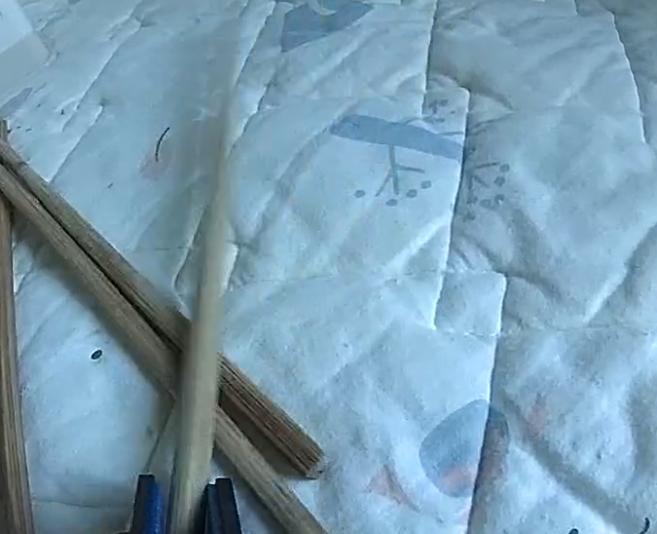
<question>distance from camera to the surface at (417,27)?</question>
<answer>~22.5 cm</answer>
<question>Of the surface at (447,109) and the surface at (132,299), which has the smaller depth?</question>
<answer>the surface at (132,299)</answer>
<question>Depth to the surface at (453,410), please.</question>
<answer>~12.6 cm</answer>
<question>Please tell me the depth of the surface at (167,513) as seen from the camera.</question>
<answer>~11.4 cm</answer>
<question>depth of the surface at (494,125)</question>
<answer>~18.1 cm</answer>
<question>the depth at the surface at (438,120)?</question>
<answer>~18.6 cm</answer>
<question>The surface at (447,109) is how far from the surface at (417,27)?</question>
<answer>~5.6 cm</answer>
